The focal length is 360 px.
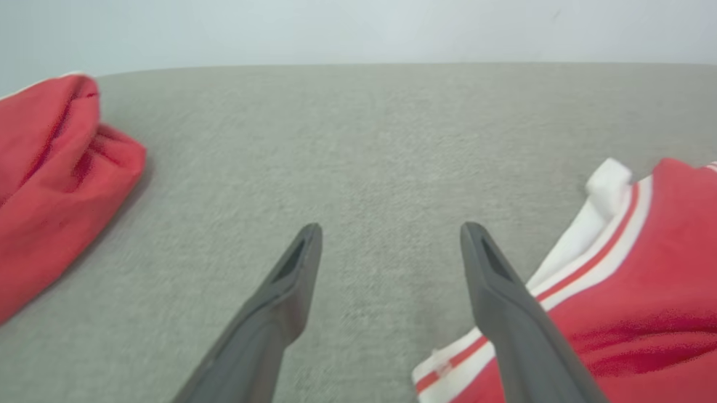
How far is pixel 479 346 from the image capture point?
0.136 metres

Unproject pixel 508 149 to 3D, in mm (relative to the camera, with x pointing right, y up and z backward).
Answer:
(98, 34, -226)

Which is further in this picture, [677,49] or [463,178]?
[677,49]

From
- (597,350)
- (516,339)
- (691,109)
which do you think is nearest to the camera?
(516,339)

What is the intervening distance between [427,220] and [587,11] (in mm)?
469

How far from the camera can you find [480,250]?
0.299 ft

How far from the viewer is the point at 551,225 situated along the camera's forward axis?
179mm

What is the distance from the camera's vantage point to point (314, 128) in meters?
0.260

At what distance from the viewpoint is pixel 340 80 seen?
31.5 centimetres

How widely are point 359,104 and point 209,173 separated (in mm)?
121

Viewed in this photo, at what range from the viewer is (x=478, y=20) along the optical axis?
47.8 centimetres

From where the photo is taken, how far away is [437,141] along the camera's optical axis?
237 millimetres

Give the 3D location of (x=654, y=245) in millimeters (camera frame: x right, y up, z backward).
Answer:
(143, -21, -156)

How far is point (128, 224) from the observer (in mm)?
209

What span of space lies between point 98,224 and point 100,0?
44.3 cm

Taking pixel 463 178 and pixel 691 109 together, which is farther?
pixel 691 109

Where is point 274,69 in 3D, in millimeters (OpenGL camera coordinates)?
(-78, 124, -347)

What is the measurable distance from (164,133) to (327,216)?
15.9 centimetres

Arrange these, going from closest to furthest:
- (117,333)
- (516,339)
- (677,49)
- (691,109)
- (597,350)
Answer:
(516,339) → (597,350) → (117,333) → (691,109) → (677,49)

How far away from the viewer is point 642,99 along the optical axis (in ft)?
0.876

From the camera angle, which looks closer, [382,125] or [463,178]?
[463,178]

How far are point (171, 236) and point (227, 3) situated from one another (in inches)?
15.74
